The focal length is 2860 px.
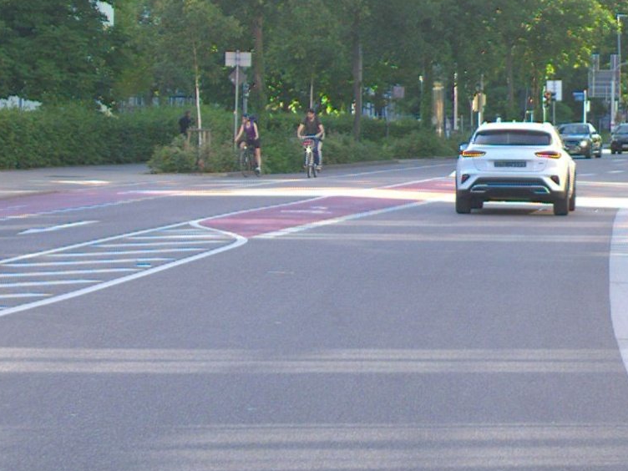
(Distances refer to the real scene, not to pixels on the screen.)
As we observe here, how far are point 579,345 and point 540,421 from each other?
212 inches

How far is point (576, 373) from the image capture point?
58.6 feet

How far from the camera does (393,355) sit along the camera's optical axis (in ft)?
60.7

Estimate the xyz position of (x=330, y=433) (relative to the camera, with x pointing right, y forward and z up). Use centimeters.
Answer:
(8, 1374, -94)

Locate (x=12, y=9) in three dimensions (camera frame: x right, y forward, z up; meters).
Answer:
(-8.06, 76.22, 5.98)

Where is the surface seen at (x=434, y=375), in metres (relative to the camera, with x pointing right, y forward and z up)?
(0.73, 17.18, -0.83)

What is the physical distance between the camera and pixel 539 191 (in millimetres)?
44913

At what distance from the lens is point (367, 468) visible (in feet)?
40.7

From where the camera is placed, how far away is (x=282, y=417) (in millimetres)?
14408

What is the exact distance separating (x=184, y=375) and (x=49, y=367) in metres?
0.80

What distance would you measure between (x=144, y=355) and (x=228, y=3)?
6177 centimetres

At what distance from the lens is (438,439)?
13.7 m

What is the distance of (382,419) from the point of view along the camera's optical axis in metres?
14.6

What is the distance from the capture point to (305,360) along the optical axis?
58.8ft

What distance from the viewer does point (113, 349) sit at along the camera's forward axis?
1827 centimetres
